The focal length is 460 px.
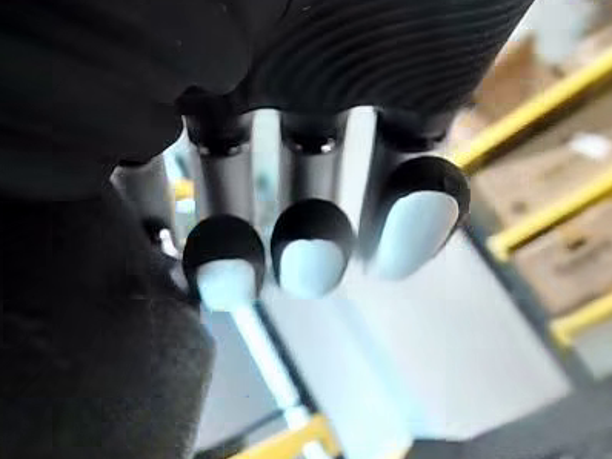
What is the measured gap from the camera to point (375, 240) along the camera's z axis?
0.379 feet

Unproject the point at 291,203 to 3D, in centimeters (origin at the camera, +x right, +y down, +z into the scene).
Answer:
(-0.4, -0.6, 12.1)

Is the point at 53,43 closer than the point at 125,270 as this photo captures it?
Yes

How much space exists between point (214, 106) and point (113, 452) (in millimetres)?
67

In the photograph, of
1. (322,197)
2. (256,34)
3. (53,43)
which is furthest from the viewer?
(322,197)

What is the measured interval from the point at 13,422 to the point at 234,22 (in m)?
0.063

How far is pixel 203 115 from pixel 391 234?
0.162 feet

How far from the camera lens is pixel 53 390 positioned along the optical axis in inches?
2.53

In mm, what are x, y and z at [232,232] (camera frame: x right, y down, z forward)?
(-17, 1, 108)

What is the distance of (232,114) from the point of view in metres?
0.097

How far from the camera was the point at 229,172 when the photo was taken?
0.111m

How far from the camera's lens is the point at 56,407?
63mm

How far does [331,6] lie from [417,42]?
1.6cm

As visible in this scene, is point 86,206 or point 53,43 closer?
point 53,43

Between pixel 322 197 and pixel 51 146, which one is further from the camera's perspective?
pixel 322 197

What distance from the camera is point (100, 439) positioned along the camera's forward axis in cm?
6.7

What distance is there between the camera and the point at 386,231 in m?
0.112

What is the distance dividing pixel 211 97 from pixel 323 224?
0.038 metres

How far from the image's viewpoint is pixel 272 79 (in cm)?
8.7

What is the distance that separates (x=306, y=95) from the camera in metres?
0.092

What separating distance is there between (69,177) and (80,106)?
0.014 meters

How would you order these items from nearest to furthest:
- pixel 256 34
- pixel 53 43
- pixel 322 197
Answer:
pixel 53 43 < pixel 256 34 < pixel 322 197

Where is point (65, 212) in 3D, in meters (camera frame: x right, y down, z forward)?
(-0.041, -0.003, 0.077)
